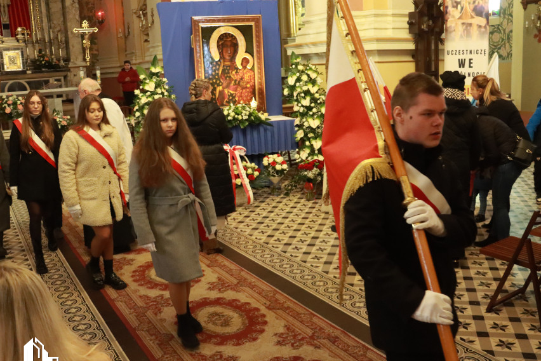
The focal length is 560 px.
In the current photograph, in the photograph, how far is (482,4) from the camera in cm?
717

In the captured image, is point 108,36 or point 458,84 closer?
point 458,84

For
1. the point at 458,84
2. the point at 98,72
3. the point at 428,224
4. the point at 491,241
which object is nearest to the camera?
the point at 428,224

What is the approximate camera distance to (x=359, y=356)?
11.6ft

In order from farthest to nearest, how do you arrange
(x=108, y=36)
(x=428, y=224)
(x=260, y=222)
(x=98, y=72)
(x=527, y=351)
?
(x=108, y=36), (x=98, y=72), (x=260, y=222), (x=527, y=351), (x=428, y=224)

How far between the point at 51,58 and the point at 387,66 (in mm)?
13187

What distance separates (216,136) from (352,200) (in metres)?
3.99

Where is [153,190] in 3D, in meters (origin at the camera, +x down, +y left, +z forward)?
(0.06, 0.77, 3.69)

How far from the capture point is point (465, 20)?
7259 millimetres

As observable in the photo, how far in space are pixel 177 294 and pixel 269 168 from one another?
182 inches

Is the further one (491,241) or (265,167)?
(265,167)

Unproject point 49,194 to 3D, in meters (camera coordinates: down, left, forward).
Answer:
(0.13, 2.09, 5.27)

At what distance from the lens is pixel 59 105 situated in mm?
12708

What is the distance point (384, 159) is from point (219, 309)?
255cm

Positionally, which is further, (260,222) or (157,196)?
(260,222)

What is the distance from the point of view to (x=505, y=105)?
213 inches

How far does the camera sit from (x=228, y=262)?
18.0ft

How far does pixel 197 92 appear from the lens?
6.10 meters

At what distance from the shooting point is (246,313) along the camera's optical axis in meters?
4.30

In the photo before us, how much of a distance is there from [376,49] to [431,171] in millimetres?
6038

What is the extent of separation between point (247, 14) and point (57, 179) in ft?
15.2

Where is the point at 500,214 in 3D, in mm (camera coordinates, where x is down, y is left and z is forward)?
(320, -2170, 5342)

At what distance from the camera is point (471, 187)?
563 cm
